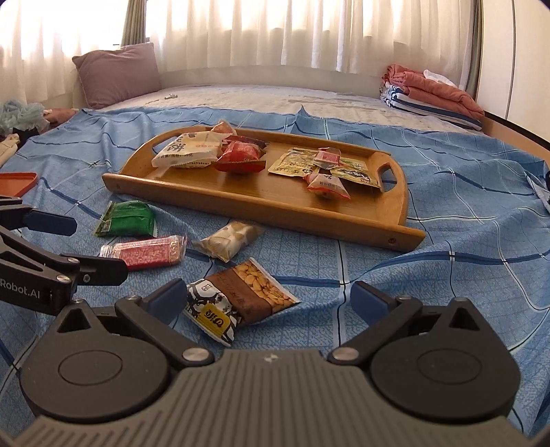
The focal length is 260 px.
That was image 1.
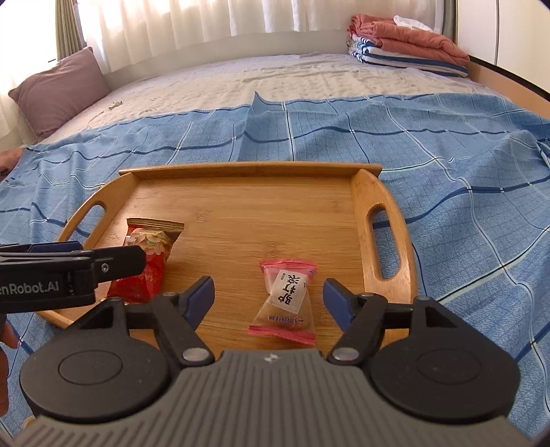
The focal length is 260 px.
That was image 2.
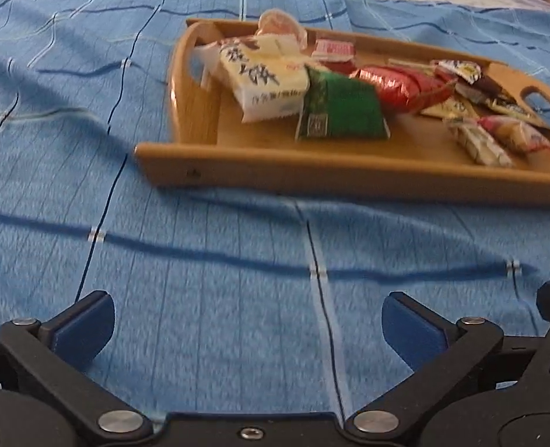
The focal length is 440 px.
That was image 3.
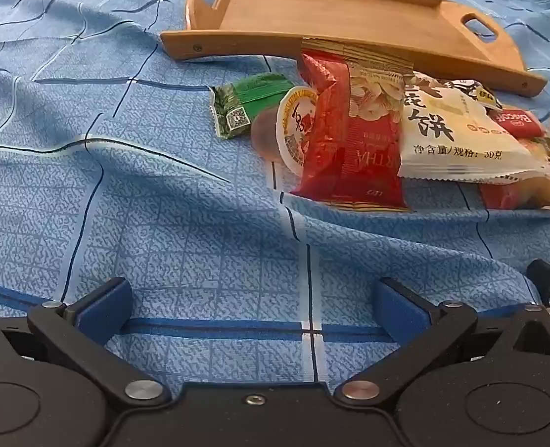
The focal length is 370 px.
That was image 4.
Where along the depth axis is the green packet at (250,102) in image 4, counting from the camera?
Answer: 216mm
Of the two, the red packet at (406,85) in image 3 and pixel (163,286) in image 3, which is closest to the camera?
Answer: Pixel (163,286) in image 3
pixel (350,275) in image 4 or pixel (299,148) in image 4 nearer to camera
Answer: Pixel (350,275) in image 4
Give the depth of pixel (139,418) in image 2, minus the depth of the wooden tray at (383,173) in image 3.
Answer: -207mm
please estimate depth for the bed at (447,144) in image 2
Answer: 362mm
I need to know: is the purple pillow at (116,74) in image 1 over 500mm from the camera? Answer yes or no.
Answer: Yes
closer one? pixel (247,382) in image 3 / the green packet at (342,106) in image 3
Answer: Pixel (247,382) in image 3
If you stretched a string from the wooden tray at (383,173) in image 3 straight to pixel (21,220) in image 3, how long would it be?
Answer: 199mm
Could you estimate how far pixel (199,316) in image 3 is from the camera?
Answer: 180mm
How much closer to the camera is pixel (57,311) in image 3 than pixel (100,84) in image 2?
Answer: 1024mm
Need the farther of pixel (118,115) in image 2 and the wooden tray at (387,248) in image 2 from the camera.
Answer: Pixel (118,115) in image 2
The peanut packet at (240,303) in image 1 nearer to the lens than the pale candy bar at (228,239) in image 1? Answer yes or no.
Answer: Yes
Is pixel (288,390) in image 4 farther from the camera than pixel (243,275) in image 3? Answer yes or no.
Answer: No
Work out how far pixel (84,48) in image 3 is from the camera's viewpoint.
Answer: 350mm
